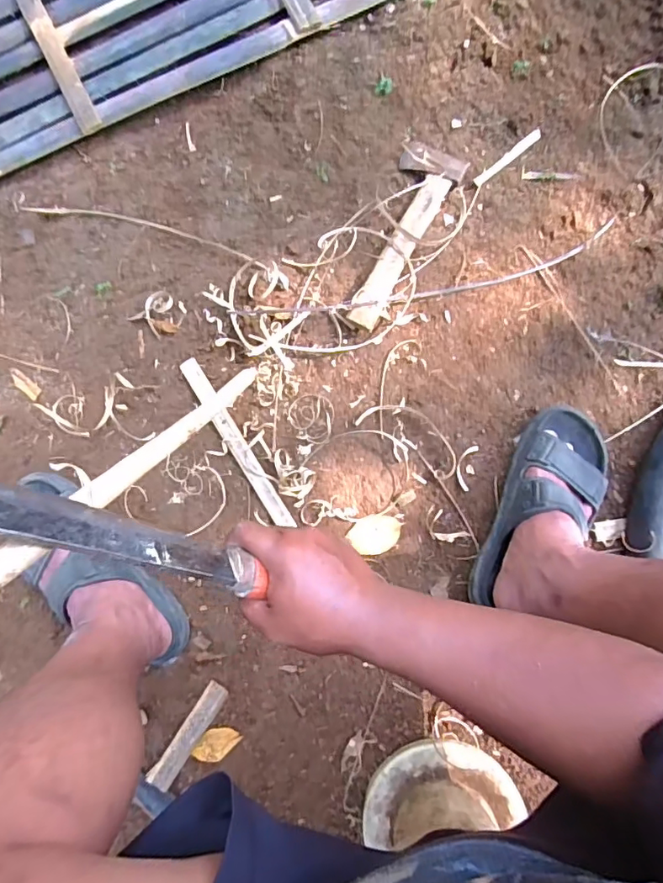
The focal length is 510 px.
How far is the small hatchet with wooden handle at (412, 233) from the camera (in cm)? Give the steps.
Edges: (439, 151), (352, 325)
Physical size ~ 26.3 cm
Apparent size = sqrt((439 - 352)**2 + (325 - 151)**2) = 195 px
Distance from the camera = focal length * physical size / apparent size = 510 * 26.3 / 195 = 68.8 cm
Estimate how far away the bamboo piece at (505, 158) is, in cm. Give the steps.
Edges: (475, 185), (540, 131)
Physical size ~ 11.9 cm
Apparent size = sqrt((540 - 475)**2 + (185 - 131)**2) = 85 px
Distance from the camera = focal length * physical size / apparent size = 510 * 11.9 / 85 = 71.4 cm
